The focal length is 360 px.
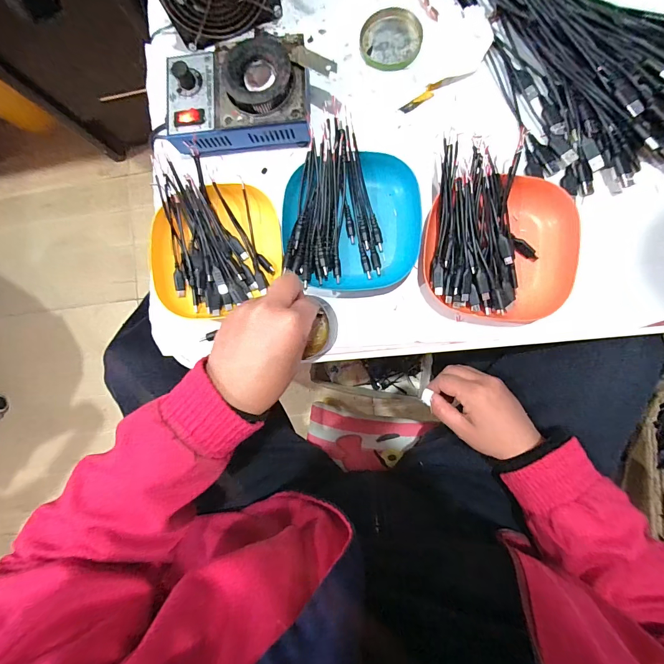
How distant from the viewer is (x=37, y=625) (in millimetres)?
222

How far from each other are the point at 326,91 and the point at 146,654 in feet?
1.64

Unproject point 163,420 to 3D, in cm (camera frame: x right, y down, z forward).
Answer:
(-12.4, 6.5, 26.5)

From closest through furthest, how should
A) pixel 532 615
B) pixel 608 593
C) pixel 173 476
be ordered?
1. pixel 532 615
2. pixel 173 476
3. pixel 608 593

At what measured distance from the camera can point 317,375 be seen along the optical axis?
0.81 meters

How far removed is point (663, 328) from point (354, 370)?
1.827ft

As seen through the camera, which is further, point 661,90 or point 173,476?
point 661,90

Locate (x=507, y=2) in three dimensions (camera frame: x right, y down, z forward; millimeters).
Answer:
(181, -339, 369)

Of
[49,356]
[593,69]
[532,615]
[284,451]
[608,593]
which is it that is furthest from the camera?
[49,356]

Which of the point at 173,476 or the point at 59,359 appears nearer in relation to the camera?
the point at 173,476

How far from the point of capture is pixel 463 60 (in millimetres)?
383

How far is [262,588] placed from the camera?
230 mm

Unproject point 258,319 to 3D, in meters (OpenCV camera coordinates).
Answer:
(-0.055, -0.010, 0.270)

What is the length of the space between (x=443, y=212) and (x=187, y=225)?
10.48 inches

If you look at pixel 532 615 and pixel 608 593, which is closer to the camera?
pixel 532 615

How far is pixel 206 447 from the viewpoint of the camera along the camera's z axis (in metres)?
0.26

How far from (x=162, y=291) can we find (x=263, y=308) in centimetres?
17.1

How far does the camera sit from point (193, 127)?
375 millimetres

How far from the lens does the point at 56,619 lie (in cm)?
22.9

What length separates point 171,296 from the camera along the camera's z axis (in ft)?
1.27

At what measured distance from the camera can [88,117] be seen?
850mm

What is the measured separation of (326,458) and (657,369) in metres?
0.39

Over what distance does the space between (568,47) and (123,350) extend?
1.926 ft
